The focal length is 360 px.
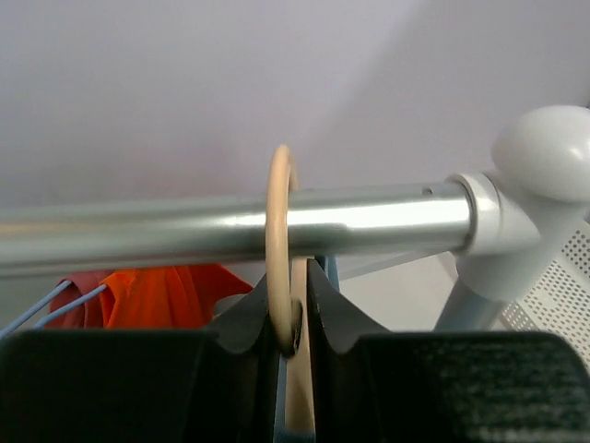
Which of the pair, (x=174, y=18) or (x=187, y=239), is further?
(x=174, y=18)

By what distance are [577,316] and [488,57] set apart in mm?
483

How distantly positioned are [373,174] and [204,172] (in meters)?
0.250

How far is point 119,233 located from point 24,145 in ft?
1.049

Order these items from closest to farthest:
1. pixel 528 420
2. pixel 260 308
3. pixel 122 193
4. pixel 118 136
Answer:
1. pixel 528 420
2. pixel 260 308
3. pixel 118 136
4. pixel 122 193

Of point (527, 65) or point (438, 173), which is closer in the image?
point (527, 65)

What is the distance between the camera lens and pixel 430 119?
50.3 centimetres

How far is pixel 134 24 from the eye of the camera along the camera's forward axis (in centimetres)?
31.4

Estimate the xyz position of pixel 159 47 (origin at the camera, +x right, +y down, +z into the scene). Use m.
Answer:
(-0.129, -0.165, 0.333)

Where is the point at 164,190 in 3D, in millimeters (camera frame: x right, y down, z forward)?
(-164, -41, 441)

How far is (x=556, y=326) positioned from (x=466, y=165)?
32.1 cm

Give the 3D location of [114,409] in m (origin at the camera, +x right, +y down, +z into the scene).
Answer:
(-0.015, 0.016, 0.030)

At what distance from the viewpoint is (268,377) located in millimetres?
88

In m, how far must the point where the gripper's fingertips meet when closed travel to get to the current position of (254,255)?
0.025

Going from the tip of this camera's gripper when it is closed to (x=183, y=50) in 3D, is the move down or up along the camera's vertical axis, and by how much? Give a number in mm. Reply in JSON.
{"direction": "up", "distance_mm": 183}

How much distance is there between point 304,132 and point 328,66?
82 millimetres

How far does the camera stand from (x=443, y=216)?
0.133 m

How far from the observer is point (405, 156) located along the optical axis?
537mm

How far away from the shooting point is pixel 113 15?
12.00 inches

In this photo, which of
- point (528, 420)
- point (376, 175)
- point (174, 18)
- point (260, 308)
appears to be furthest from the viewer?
point (376, 175)

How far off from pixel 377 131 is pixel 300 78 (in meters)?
0.140

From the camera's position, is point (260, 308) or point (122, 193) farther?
point (122, 193)

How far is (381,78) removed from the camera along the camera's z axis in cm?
43.2

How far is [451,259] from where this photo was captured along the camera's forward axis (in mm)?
726

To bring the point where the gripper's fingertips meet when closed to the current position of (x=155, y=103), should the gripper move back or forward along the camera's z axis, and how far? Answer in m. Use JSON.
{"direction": "forward", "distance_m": 0.216}

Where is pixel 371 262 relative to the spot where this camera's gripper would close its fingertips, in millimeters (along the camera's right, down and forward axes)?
(142, 56, 544)

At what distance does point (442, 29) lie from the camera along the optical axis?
413mm
